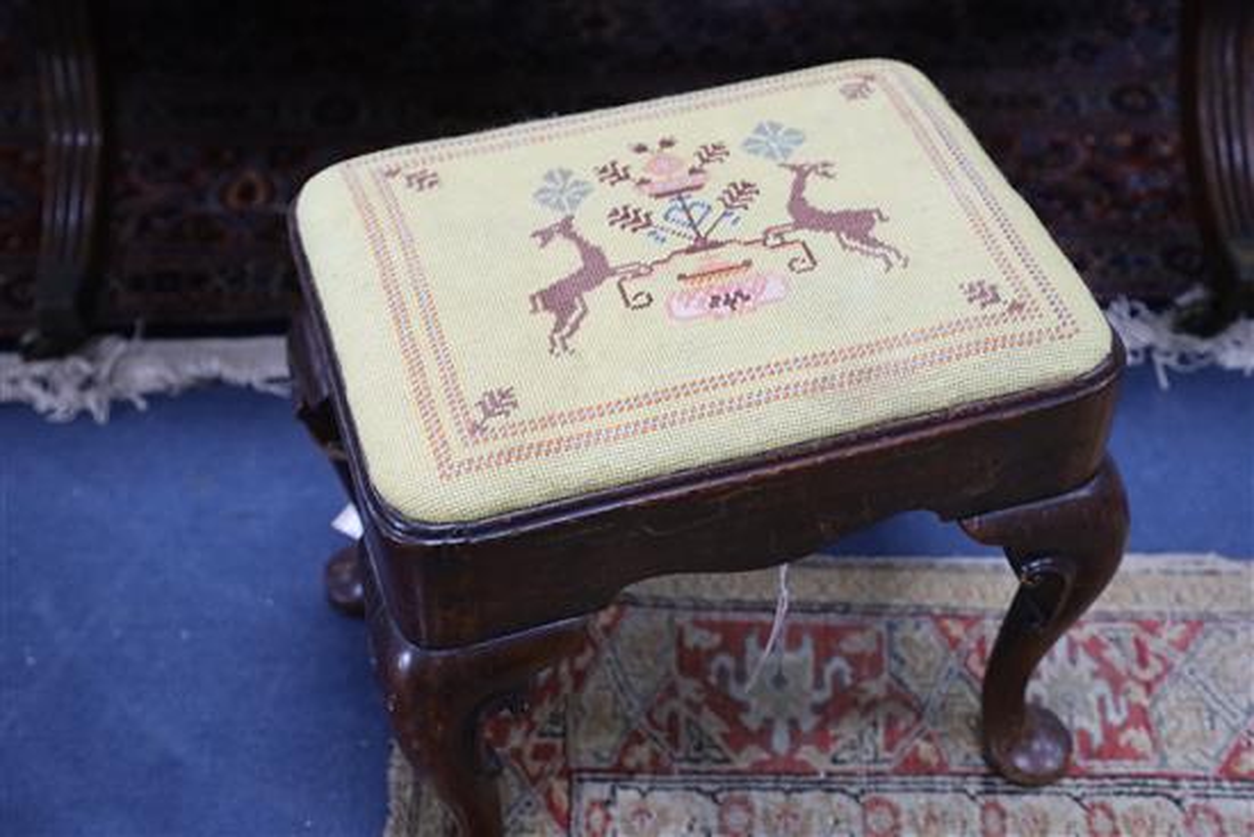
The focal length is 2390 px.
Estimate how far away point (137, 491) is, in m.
2.076
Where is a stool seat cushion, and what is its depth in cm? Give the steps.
Position in the image: (678, 286)
Endpoints: (329, 334), (1054, 245)
Apparent span = √((1054 − 329)² + (334 − 245)²) = 730 px
Real span ≈ 47.1 cm
Depth = focal length × real span ÷ apparent span = 2390 × 47.1 ÷ 730 = 154.2 cm
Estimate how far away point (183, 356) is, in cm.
217.5
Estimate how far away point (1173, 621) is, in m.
1.941
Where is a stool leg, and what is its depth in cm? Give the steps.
Position in the image: (1045, 612)
Endpoints: (1008, 778), (1109, 459)
Apparent span = √((1109 − 1008)² + (778 − 459)²) = 335 px
Real span ≈ 23.0 cm
Depth = focal length × real span ÷ apparent span = 2390 × 23.0 ÷ 335 = 164.1 cm
